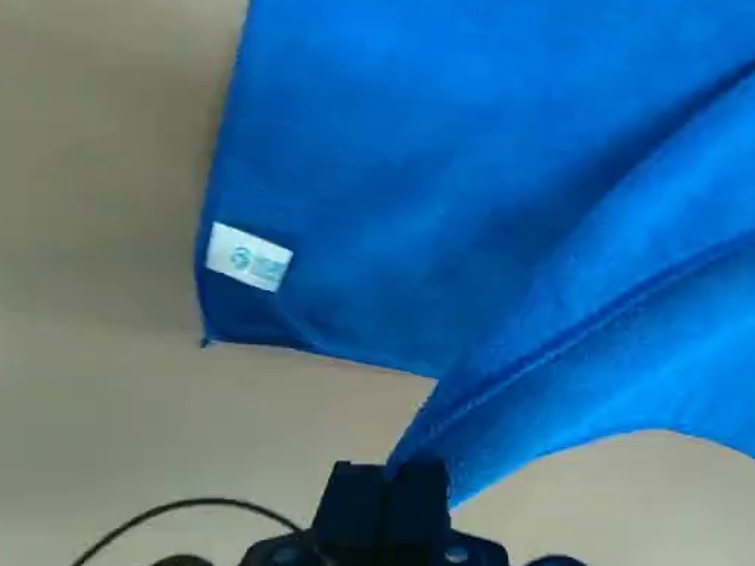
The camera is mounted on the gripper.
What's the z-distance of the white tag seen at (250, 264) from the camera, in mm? 249 millimetres.
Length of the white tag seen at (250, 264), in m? 0.034 metres.
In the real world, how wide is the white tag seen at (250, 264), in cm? 2.1 centimetres.
